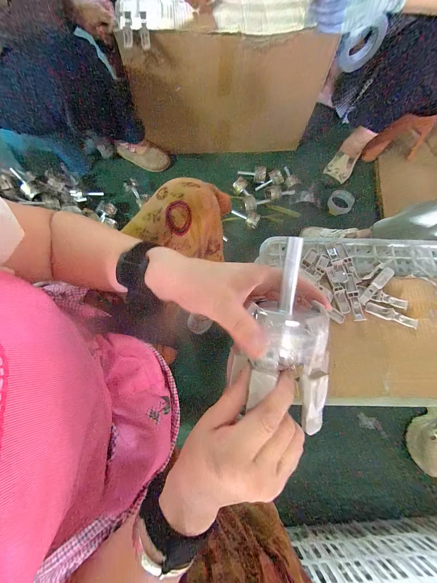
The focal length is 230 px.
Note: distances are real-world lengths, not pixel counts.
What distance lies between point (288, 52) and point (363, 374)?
0.858m

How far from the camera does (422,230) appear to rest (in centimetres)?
55.2

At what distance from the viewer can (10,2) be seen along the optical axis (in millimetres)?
512

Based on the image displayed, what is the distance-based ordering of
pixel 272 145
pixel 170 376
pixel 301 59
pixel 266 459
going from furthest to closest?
pixel 272 145
pixel 301 59
pixel 170 376
pixel 266 459

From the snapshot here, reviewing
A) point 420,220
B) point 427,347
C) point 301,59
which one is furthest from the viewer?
point 301,59

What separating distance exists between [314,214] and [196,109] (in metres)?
0.573

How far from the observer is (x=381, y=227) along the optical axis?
624 millimetres

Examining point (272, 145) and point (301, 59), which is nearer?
point (301, 59)

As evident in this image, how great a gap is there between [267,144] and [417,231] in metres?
0.647

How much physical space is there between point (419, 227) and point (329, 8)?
496 mm

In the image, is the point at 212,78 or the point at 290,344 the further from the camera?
the point at 212,78

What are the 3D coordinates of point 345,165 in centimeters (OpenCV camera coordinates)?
(49.4, -49.0, 88.0)

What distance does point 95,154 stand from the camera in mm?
912

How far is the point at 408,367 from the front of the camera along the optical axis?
1.425ft

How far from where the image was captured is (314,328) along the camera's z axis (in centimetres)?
17.3

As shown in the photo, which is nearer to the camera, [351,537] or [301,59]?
[351,537]

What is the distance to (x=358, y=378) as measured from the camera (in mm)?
435

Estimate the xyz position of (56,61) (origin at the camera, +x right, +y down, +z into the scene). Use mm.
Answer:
(-452, -642, 631)

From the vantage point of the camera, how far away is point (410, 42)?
647 millimetres

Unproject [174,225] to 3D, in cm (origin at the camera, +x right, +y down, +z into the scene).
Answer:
(-6.7, -10.0, 34.3)

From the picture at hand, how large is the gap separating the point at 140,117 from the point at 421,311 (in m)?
1.029

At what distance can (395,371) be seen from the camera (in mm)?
433

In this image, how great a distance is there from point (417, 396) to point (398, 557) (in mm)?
377
